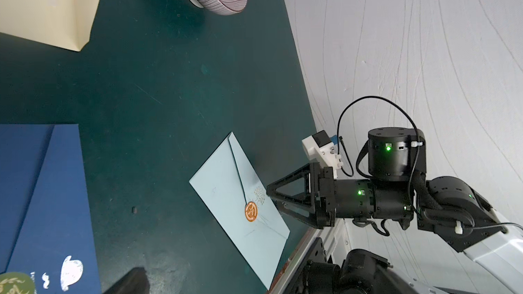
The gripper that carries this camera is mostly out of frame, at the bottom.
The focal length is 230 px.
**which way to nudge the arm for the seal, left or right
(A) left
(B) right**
A

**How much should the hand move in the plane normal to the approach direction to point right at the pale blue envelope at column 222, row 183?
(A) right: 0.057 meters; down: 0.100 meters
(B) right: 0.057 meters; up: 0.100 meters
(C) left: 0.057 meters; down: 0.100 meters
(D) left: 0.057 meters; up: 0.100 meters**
C

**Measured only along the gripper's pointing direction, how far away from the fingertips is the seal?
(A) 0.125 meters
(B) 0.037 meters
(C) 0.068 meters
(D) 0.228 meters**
D

